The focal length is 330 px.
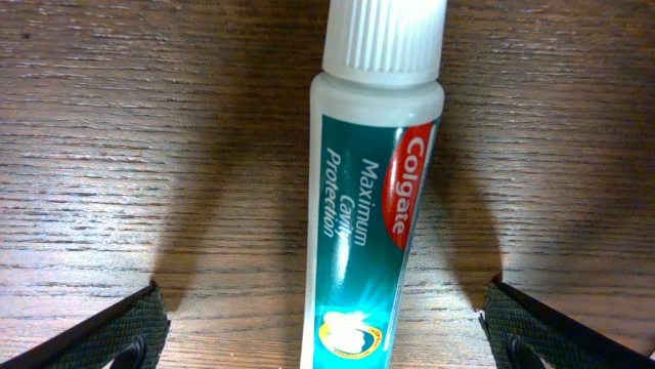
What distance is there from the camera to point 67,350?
6.1 centimetres

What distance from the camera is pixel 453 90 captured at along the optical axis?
67 mm

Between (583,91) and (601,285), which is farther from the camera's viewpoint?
(601,285)

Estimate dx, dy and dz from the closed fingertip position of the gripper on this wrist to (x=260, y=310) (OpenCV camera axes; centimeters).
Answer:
(-1.9, 0.4, 0.4)

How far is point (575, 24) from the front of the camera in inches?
2.40

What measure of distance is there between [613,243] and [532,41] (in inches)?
2.39

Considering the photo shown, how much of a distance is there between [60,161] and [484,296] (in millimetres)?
115

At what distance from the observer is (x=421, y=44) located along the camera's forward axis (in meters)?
0.046

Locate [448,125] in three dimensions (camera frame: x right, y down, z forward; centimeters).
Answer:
(2.6, -1.3, 7.1)

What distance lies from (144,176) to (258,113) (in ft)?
0.105

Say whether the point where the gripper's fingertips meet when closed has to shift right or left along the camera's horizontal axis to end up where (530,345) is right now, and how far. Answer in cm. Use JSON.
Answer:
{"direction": "right", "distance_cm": 4.7}

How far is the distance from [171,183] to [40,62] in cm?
3.4

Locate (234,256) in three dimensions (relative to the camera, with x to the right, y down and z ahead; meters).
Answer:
(-0.025, 0.019, 0.089)

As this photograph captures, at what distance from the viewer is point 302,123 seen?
71mm

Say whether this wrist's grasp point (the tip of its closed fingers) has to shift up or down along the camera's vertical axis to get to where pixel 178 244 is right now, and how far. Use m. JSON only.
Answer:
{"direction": "up", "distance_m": 0.018}

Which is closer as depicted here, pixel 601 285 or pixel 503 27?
pixel 503 27

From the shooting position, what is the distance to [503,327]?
8.6 cm

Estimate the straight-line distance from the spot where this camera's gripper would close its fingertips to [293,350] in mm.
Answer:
26

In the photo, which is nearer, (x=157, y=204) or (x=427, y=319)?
(x=157, y=204)

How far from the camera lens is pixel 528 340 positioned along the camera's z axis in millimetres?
76

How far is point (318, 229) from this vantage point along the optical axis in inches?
2.45

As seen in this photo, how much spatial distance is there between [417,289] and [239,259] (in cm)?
5.0

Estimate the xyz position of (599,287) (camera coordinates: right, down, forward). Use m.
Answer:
(0.078, 0.029, 0.094)

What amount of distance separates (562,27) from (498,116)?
1.9 centimetres

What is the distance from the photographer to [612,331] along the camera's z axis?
104 mm
